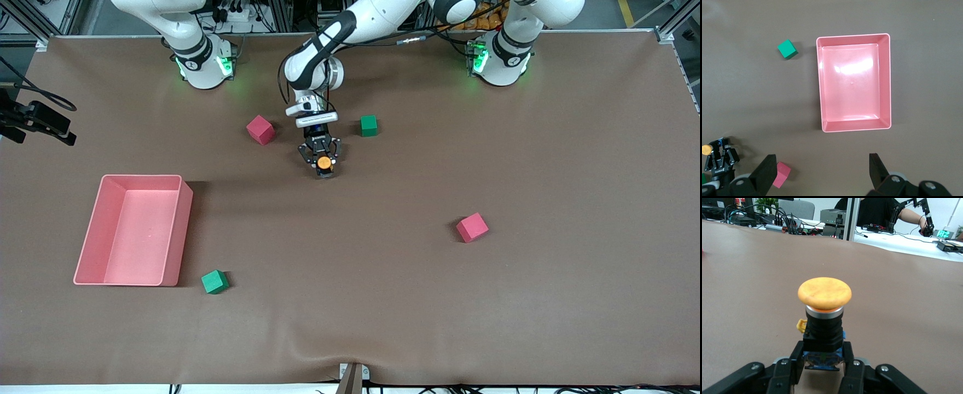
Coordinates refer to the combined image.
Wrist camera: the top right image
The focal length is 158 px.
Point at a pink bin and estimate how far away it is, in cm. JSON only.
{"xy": [853, 126], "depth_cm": 58.6}
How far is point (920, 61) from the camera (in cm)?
61.5
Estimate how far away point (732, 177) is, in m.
0.56
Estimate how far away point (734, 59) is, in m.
0.62
